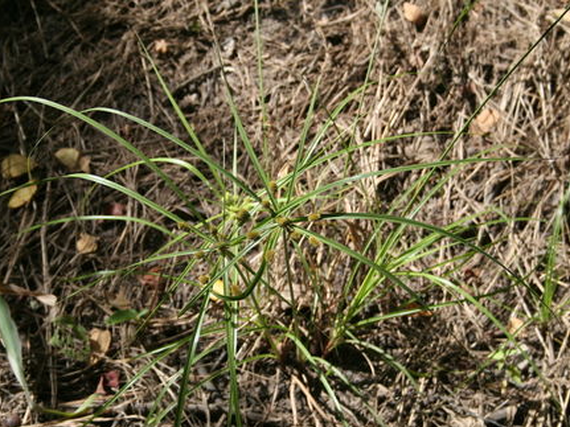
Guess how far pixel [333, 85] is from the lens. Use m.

0.720 m

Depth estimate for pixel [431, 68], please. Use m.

0.713 m

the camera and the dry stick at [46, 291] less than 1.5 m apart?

yes

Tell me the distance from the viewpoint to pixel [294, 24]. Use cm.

75.2 cm

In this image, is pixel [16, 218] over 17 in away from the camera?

yes

